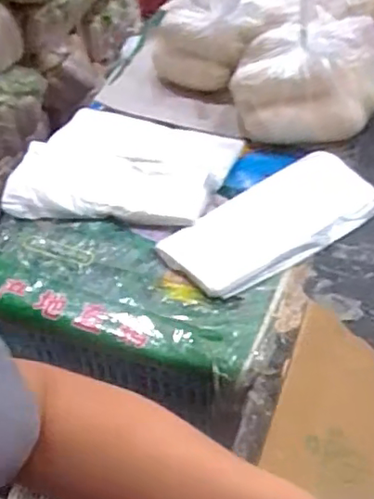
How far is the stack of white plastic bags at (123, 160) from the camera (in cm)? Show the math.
Endpoints: (20, 161), (229, 172)
Actual span ≈ 33.0 cm
Span in the image = √((229 − 20)² + (172 − 161)²) = 209 px
Focal length ≈ 580 px
Depth = focal length × actual span / span in the image = 580 × 33.0 / 209 = 91.6 cm
